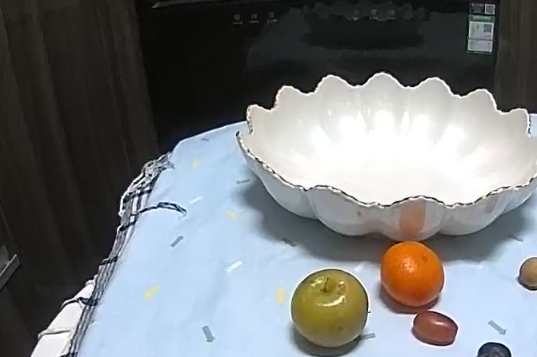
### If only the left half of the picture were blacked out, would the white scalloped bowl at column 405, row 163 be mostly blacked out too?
No

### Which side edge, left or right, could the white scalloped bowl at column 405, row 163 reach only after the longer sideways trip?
Left

